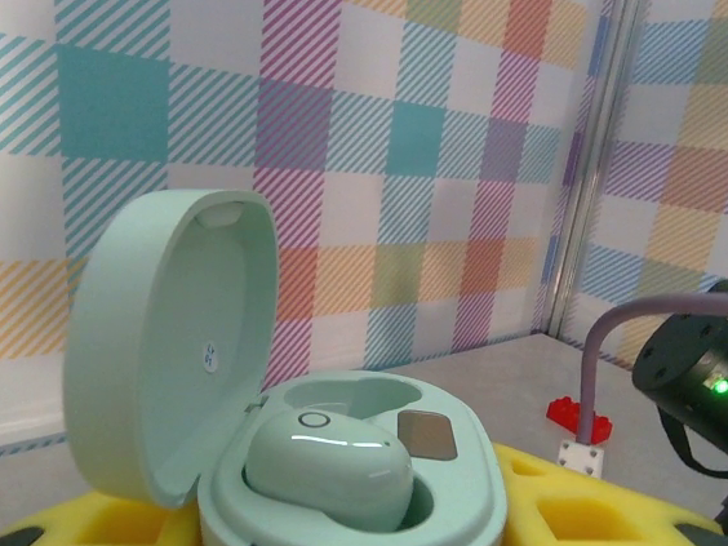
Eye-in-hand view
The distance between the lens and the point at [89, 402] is 0.05 m.
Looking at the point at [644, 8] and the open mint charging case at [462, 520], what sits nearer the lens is the open mint charging case at [462, 520].
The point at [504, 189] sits 0.78 m from the camera.
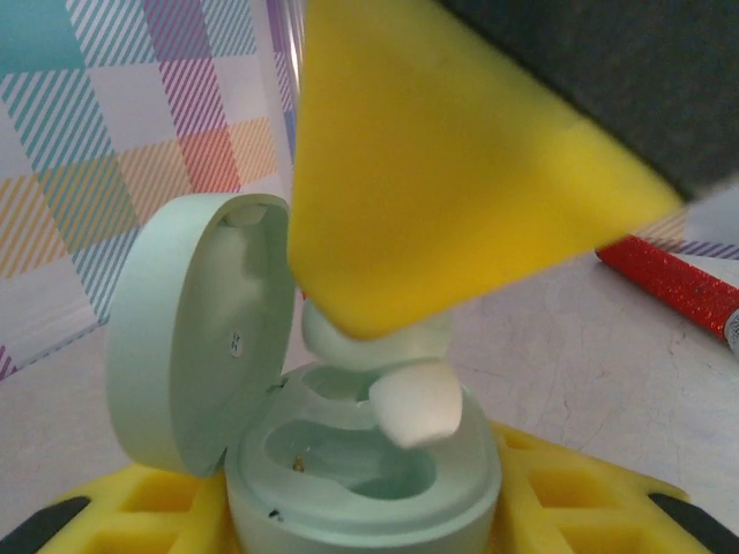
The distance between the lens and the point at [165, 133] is 0.56 m.
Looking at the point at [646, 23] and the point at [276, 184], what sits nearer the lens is the point at [646, 23].
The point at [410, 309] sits 0.05 m from the camera.
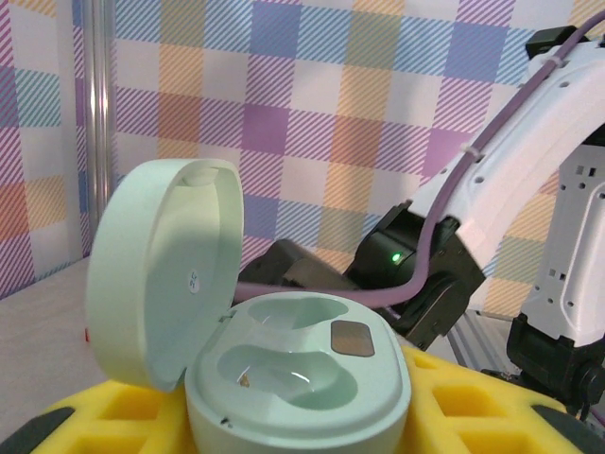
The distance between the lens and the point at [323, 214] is 0.75 m.
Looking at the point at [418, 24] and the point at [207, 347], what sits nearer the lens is the point at [207, 347].
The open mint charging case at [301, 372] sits 0.07 m from the camera.
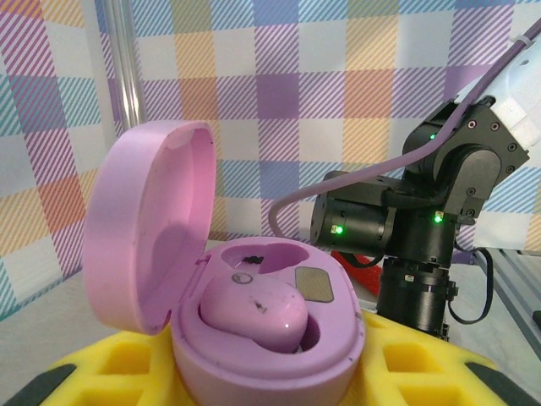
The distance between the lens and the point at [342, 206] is 0.28 m.
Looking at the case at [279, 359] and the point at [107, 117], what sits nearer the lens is the case at [279, 359].
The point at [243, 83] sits 0.68 m from the camera.
